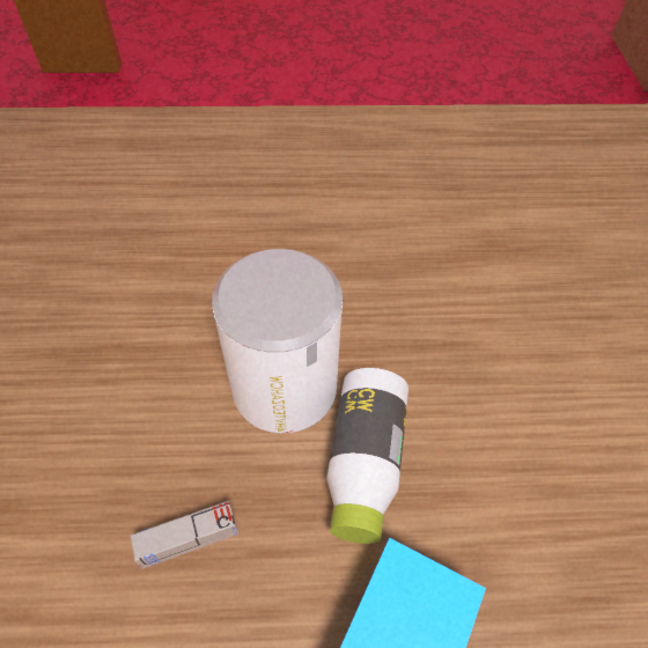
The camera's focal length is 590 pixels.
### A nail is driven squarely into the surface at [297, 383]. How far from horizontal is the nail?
0 deg

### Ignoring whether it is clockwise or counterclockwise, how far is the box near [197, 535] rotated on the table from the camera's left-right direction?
20 deg

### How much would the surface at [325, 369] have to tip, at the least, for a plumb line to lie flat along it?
0 deg

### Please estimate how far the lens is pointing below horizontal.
55 deg

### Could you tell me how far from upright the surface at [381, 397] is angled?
79 deg

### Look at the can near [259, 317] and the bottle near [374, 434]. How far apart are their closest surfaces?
0.2 in

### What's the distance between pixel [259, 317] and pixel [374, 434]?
4.0 in

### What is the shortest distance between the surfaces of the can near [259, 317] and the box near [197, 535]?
2.2 in

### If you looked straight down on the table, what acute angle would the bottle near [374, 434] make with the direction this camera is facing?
9 deg

